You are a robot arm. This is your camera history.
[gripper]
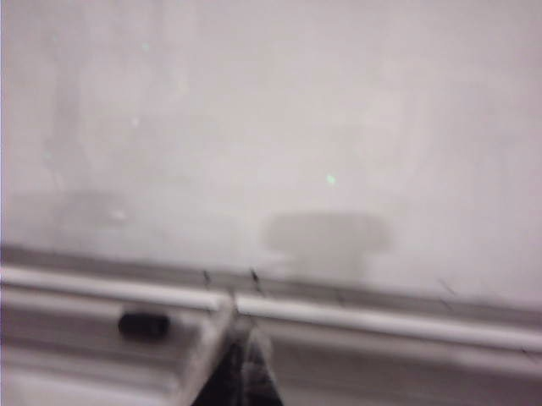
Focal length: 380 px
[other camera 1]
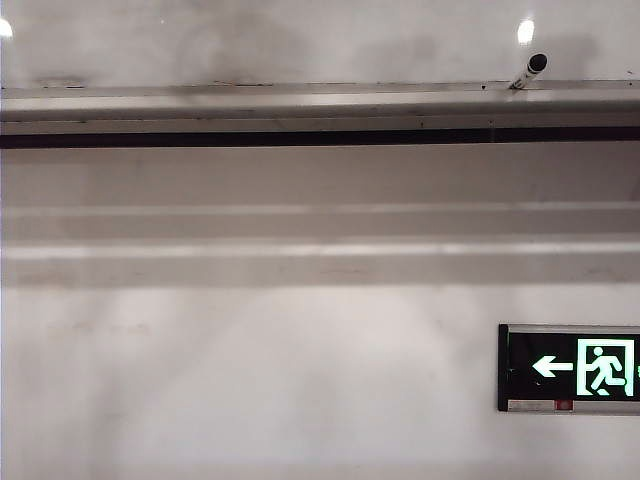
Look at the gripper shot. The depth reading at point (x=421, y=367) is 10.5 in.
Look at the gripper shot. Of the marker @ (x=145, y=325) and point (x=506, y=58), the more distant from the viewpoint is the marker @ (x=145, y=325).
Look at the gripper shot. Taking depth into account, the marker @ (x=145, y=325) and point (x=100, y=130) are 5.6 in apart.
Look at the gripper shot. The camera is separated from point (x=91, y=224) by 11.6 in.
